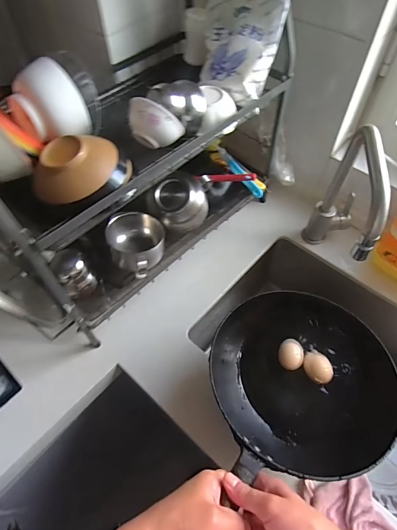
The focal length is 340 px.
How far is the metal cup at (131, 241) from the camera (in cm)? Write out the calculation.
Opposite edges: (138, 212), (138, 279)
Physical size ≈ 13.0 cm
Size in the image = 279 - 212 = 67 px
Depth = focal length * physical size / size in the image = 340 * 13.0 / 67 = 66.0 cm
